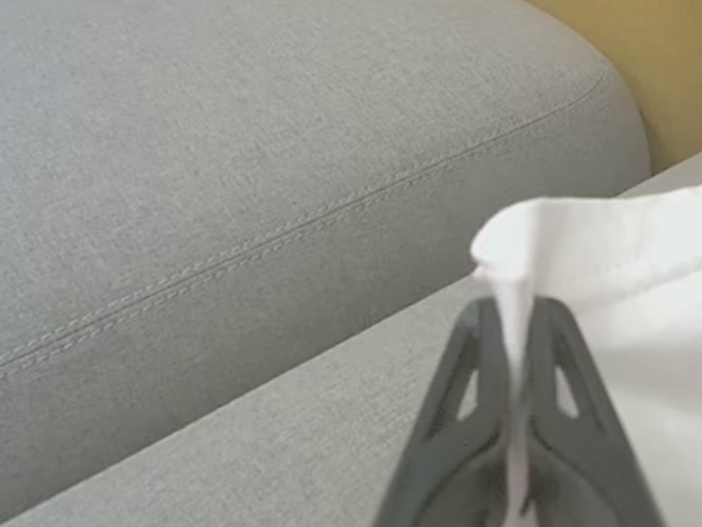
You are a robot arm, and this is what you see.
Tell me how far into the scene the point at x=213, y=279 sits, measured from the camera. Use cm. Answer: 41.9 centimeters.
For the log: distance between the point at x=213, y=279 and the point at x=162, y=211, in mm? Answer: 47 millimeters.
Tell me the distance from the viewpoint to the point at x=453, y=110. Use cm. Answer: 47.9 centimeters.
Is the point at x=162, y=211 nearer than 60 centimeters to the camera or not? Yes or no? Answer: Yes.
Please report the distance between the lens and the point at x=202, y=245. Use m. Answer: 0.423 meters.
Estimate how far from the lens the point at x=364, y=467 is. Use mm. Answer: 266 millimeters.
